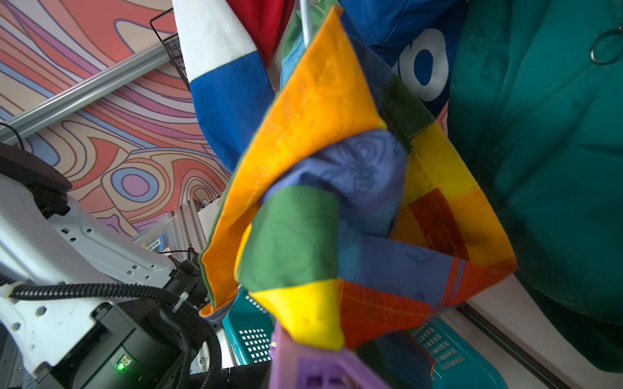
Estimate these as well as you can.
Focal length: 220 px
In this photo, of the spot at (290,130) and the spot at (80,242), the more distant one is the spot at (80,242).
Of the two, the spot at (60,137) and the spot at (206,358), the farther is the spot at (60,137).
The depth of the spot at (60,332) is one hundred sixty-nine millimetres.
